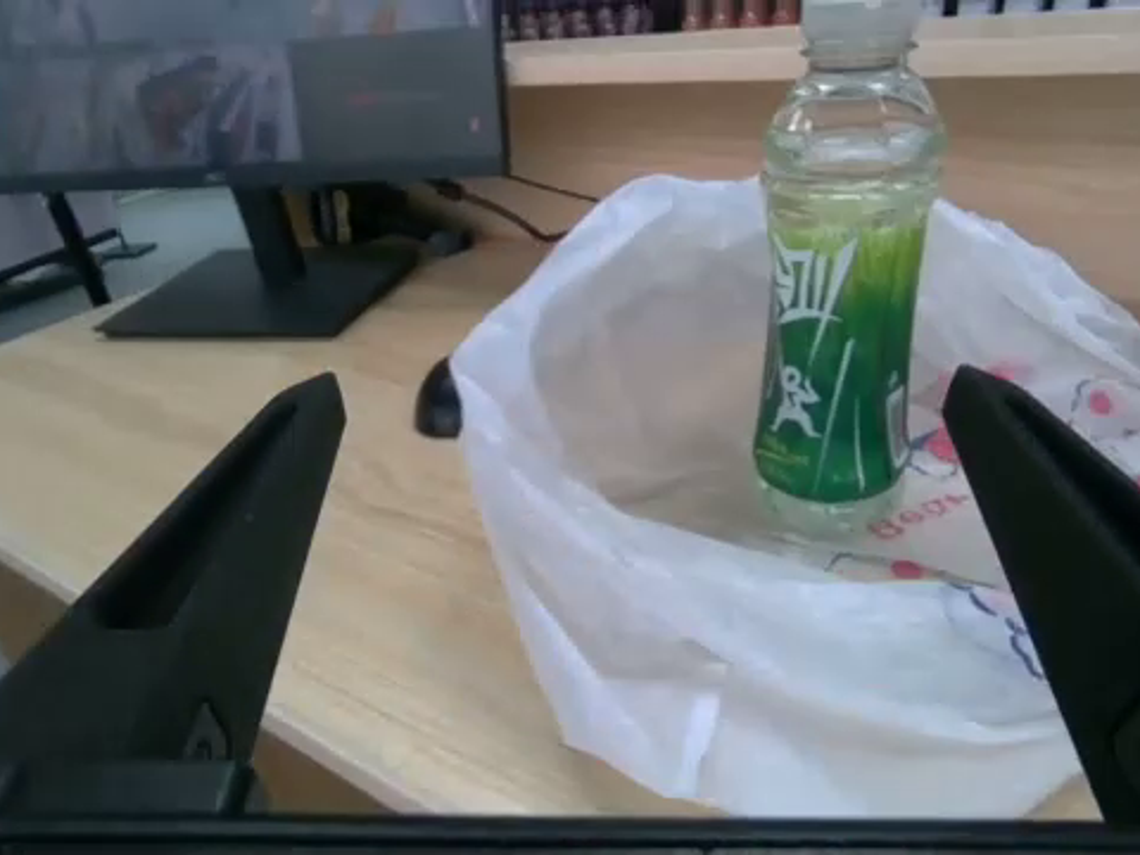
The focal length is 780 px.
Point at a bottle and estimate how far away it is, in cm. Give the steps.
Pixel: (858, 129)
Opposite edges: (772, 258), (917, 270)
Span in the image = √((917 - 772)² + (270 - 258)²) = 145 px
Real span ≈ 5.3 cm
Distance from the camera = focal length × real span / span in the image = 780 × 5.3 / 145 = 28.5 cm
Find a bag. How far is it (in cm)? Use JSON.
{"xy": [799, 678], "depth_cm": 23.9}
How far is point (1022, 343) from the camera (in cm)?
36.9
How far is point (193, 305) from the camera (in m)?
0.660
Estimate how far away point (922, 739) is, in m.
0.227
